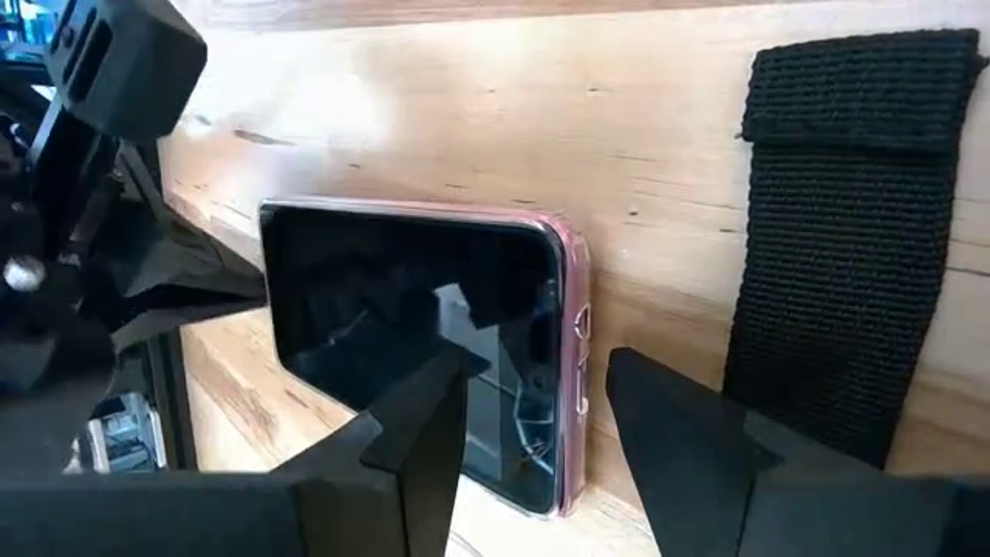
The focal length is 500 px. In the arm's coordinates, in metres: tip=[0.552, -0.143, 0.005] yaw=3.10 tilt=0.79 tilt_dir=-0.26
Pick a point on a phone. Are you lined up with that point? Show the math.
Phone: at (418, 341)
Spot straight below the gripper: (548, 368)
Gap right in the picture: about -0.044 m
Gap up in the picture: about -0.003 m
Picture right, in the arm's axes = (cos(yaw), sin(yaw)) = (cos(3.10), sin(3.10)) = (-0.999, 0.042)
Picture up, in the arm's axes = (-sin(yaw), cos(yaw)) = (-0.042, -0.999)
Move = gap right * picture right + gap up * picture up = -0.044 * (-0.999, 0.042) + (-0.003) * (-0.042, -0.999) = (0.044, 0.001) m
Goal = tip + move = (0.552, -0.143) + (0.044, 0.001) = (0.596, -0.142) m
Length of the move = sqrt(0.044^2 + 0.001^2) = 0.044 m
Lined up (within 0.02 m)? 0.044 >= 0.02, so no
